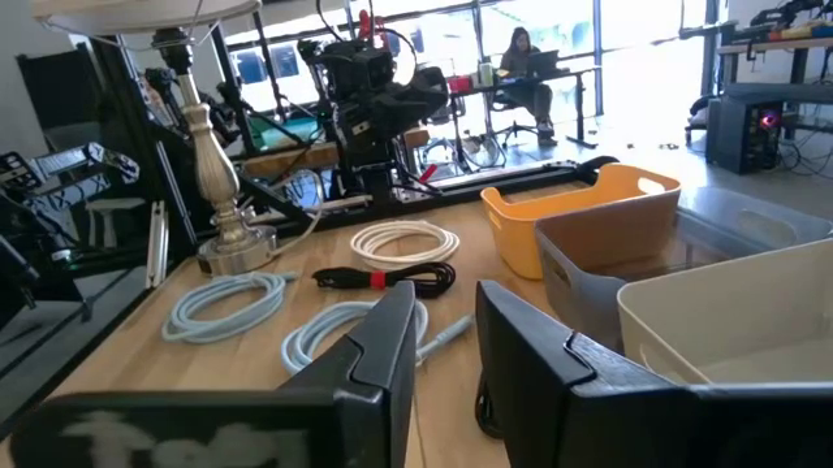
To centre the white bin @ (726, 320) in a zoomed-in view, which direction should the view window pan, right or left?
right
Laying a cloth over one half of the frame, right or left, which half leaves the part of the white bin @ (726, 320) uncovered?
left
